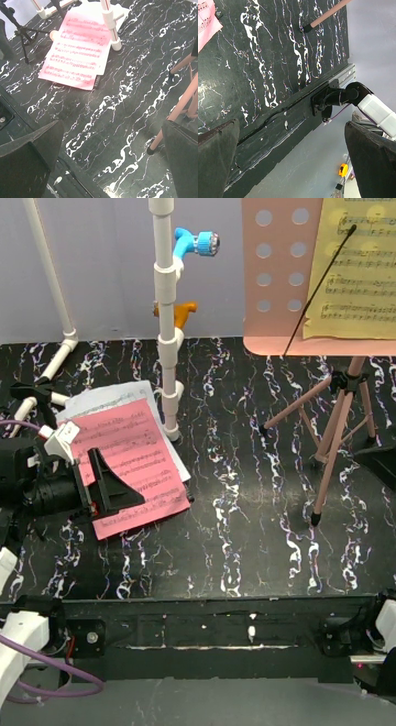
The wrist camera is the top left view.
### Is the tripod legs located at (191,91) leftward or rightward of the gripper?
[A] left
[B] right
[B]

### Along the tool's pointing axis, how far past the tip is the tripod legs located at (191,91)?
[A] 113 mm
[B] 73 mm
[A]

